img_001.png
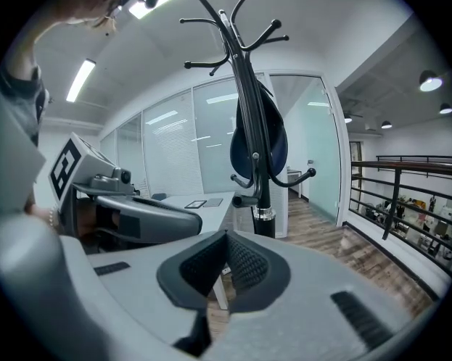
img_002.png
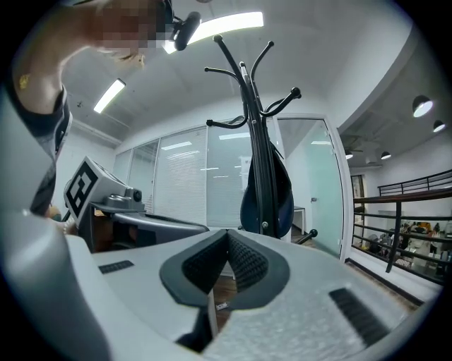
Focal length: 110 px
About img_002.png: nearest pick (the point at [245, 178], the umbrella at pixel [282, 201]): The umbrella at pixel [282, 201]
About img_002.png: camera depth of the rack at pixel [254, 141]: 0.25 meters
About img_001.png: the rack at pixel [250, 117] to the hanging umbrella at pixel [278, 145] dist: 0.09 meters
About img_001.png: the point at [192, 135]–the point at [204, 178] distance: 0.63 meters
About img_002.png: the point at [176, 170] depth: 1.69 meters
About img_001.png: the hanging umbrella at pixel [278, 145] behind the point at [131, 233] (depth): 0.16 meters
